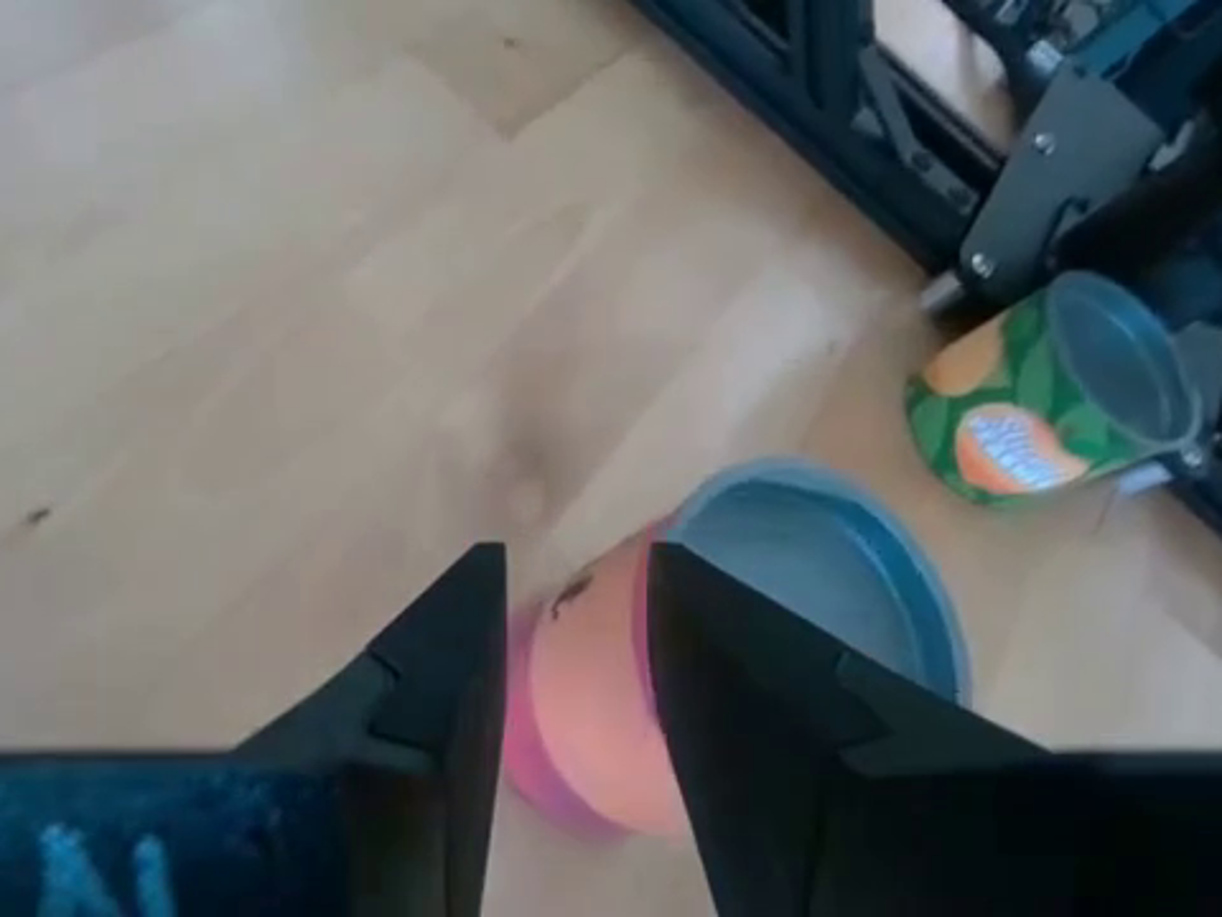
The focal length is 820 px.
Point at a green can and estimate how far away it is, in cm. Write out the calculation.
Pixel: (1055, 398)
Edge pixels: (1006, 313), (1086, 481)
Apparent size = √((1086 - 1006)² + (481 - 313)²) = 186 px
Physical size ≈ 6.0 cm
Depth = focal length · physical size / apparent size = 820 · 6.0 / 186 = 26.5 cm
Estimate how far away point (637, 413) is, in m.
0.254
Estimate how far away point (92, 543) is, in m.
0.184
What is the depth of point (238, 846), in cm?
3.4
